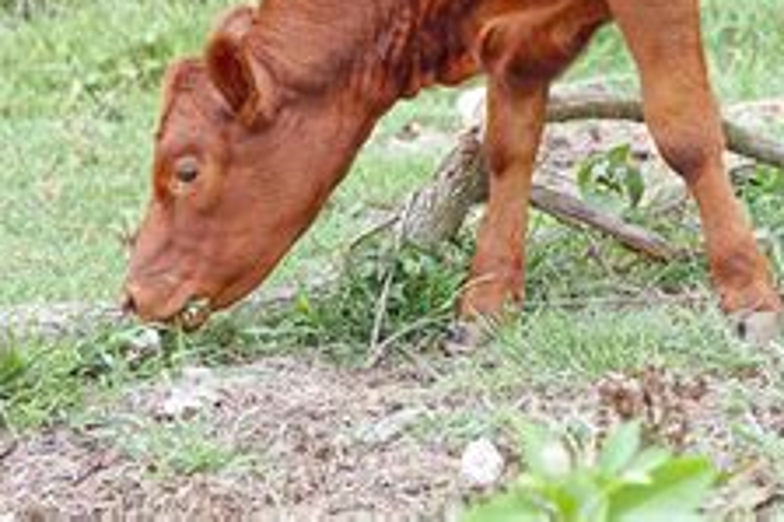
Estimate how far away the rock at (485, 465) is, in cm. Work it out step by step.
Endpoints: (481, 436), (481, 488)
True span ~ 10.2 cm
Apparent span = 488 - 436 = 52 px
Focal length ~ 2930 px
Distance = focal length * true span / apparent span = 2930 * 10.2 / 52 = 574.7 cm
